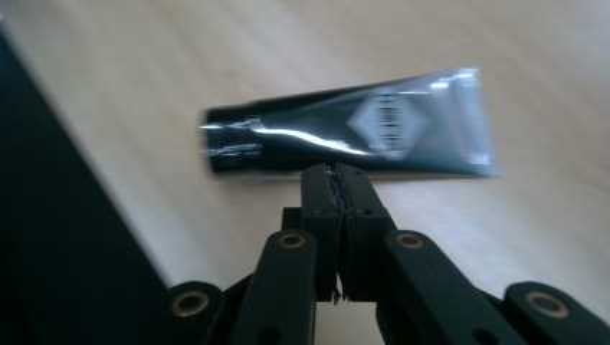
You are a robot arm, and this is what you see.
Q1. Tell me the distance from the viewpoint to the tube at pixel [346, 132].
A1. Roughly 15.2 centimetres

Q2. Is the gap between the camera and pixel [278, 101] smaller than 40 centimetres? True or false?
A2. True

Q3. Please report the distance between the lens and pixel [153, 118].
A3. Roughly 19.3 centimetres

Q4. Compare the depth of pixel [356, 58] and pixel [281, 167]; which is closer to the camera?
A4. Pixel [281, 167]

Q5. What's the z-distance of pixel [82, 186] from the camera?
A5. Roughly 18.7 centimetres

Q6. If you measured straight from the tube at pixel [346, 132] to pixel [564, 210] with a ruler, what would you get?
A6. Roughly 12.0 centimetres

